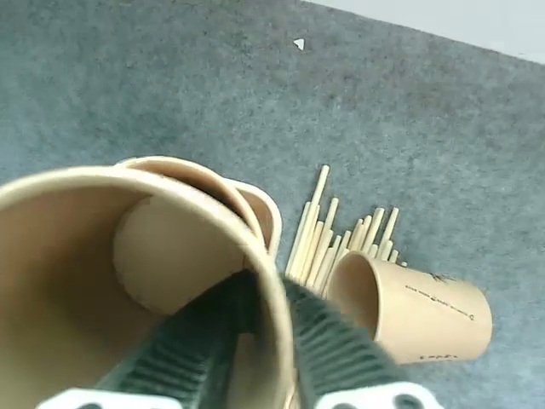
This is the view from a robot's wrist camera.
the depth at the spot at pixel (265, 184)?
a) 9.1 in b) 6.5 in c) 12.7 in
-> c) 12.7 in
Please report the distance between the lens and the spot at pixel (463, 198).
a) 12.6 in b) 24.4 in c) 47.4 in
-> a) 12.6 in
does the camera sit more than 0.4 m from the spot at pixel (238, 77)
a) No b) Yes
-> a) No
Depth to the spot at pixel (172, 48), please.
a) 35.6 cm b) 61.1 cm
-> a) 35.6 cm
